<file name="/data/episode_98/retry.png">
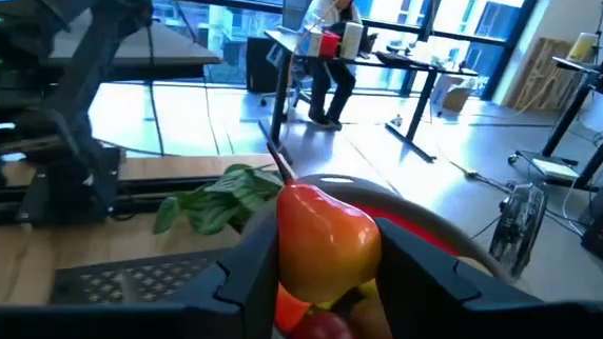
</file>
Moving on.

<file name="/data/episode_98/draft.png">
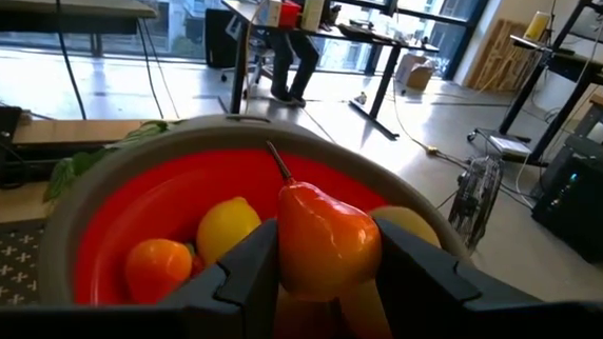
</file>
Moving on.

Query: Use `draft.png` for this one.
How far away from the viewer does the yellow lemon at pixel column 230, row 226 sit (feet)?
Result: 0.7
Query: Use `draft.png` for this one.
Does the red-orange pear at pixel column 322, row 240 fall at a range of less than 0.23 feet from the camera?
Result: no
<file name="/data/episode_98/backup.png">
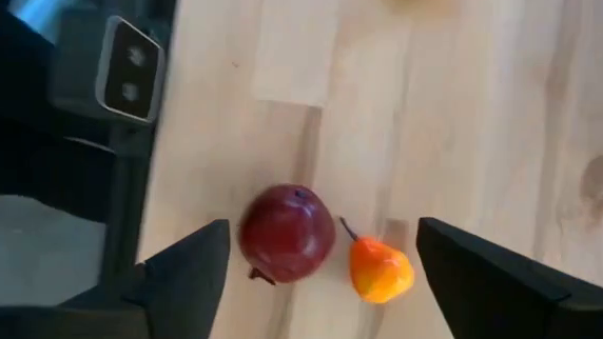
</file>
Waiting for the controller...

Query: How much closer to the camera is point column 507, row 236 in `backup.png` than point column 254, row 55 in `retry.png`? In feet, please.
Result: 10.4
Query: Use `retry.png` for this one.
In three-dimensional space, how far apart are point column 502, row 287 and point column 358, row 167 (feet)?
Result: 8.5
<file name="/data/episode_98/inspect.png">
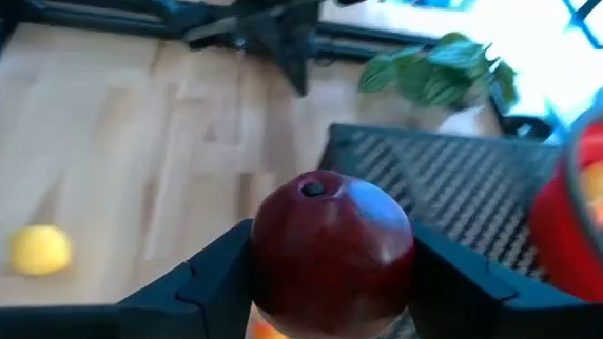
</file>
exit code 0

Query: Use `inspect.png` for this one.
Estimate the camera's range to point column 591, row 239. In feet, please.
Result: 0.7
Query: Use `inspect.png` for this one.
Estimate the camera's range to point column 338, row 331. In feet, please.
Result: 0.3
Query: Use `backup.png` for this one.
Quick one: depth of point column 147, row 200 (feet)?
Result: 0.6
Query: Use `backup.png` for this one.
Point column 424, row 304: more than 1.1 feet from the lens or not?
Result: no
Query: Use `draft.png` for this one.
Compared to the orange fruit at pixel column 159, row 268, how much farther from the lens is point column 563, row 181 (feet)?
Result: 6.5
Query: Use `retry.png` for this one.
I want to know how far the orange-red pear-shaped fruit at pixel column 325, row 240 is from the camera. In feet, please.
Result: 0.3
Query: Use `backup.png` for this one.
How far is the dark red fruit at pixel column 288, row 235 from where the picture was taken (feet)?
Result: 0.5
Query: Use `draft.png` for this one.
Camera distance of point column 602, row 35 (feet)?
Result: 7.9
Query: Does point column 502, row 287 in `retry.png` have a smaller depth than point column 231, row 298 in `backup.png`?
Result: yes
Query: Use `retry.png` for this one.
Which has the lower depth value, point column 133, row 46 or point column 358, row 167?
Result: point column 133, row 46
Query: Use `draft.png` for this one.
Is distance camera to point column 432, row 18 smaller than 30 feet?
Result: yes
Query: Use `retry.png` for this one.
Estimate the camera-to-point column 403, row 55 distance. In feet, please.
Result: 8.6
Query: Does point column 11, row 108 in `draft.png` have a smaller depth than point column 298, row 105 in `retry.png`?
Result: yes
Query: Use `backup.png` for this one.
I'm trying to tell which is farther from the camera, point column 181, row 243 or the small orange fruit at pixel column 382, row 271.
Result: small orange fruit at pixel column 382, row 271
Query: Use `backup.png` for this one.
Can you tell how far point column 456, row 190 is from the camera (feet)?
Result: 0.6
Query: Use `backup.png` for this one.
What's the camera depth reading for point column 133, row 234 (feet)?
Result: 0.6
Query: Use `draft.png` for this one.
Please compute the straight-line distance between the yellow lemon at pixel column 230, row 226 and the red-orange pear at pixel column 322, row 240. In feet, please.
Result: 0.5
